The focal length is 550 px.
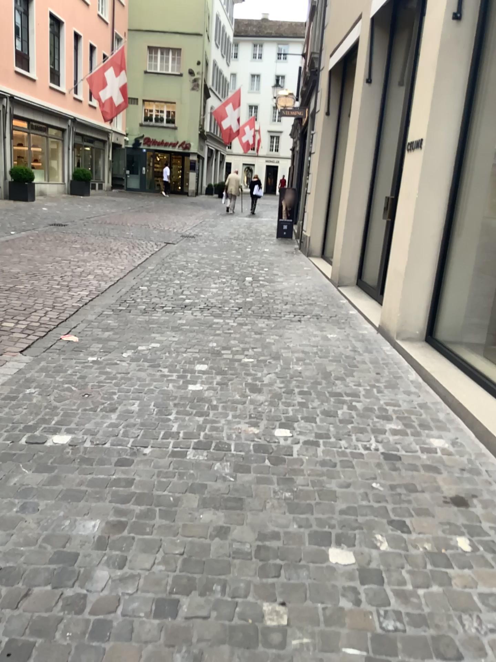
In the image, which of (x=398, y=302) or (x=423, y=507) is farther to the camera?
(x=398, y=302)

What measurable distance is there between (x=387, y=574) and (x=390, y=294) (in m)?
3.18

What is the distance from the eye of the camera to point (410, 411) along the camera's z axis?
3.43 meters

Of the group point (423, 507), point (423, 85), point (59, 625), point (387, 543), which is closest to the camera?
point (59, 625)

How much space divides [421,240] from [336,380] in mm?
1523

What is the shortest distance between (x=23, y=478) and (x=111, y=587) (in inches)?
33.6

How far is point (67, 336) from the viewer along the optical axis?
14.4 ft

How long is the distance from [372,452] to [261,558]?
3.50 feet

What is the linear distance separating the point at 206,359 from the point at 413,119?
258cm

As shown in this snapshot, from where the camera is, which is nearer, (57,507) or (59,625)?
(59,625)

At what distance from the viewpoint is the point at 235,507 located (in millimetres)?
2320

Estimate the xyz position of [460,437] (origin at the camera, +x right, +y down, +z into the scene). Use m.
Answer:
(1.22, 0.65, 3.13)

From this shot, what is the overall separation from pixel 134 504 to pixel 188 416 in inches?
35.0

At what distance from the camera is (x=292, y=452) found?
9.23 ft

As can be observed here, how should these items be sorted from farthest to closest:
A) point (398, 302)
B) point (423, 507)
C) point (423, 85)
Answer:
1. point (398, 302)
2. point (423, 85)
3. point (423, 507)

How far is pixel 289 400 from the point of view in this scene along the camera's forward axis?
3457mm

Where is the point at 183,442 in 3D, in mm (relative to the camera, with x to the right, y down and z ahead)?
(-333, 620, 2859)

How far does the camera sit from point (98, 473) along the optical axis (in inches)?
99.4

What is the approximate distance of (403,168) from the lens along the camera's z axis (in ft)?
15.3

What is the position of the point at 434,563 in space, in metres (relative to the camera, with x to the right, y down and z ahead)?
(0.70, 0.90, 2.05)

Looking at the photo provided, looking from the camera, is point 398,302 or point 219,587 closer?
point 219,587

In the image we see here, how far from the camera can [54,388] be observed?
3467mm

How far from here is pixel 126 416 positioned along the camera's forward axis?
3125mm
